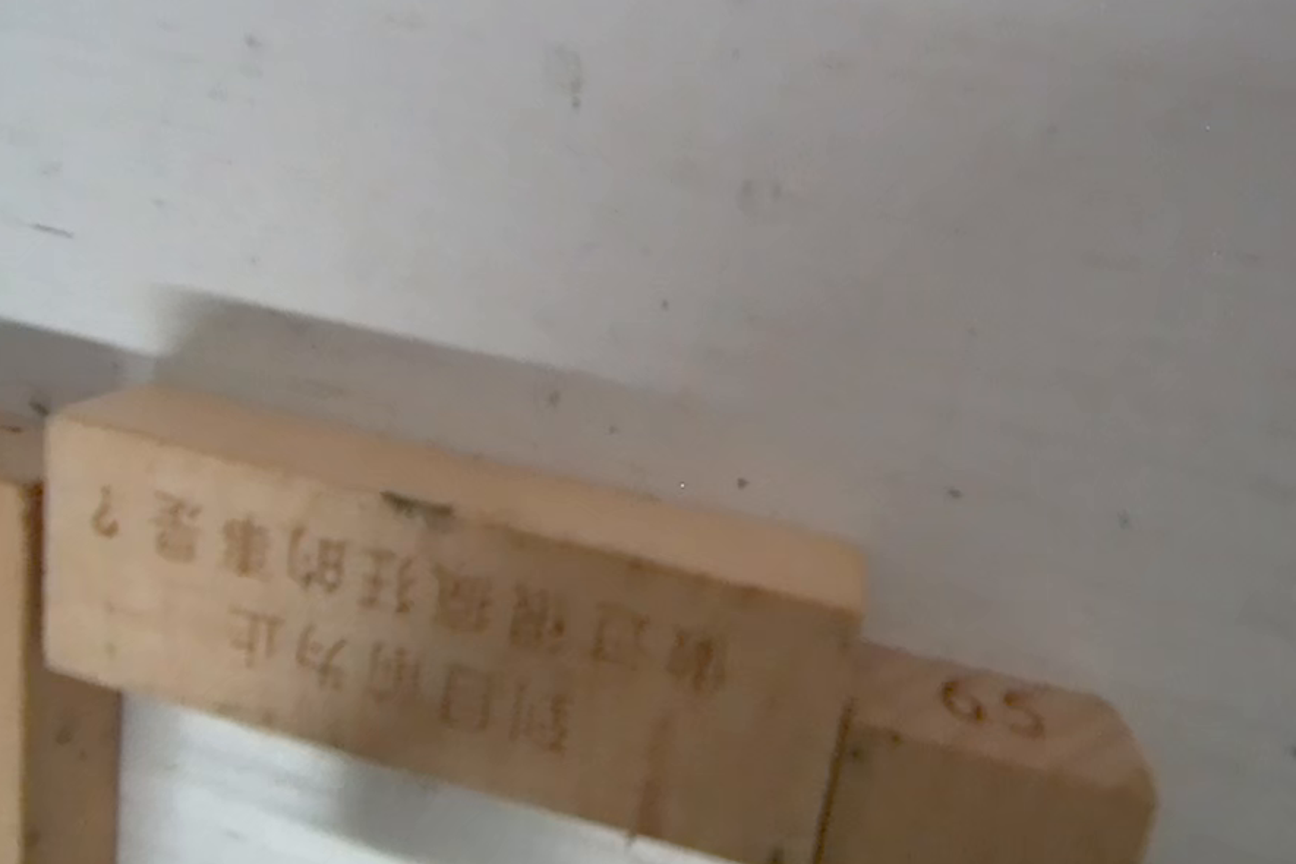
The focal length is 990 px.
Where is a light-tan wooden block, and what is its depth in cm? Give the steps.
Pixel: (582, 648)
Edges: (47, 532), (842, 712)
Apparent size = √((842 − 47)² + (712 − 532)²) = 815 px
Real size ≈ 6.3 cm
Depth = focal length × real size / apparent size = 990 × 6.3 / 815 = 7.7 cm
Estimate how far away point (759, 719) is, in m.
0.071
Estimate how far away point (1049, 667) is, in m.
0.085
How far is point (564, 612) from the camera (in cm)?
7.2
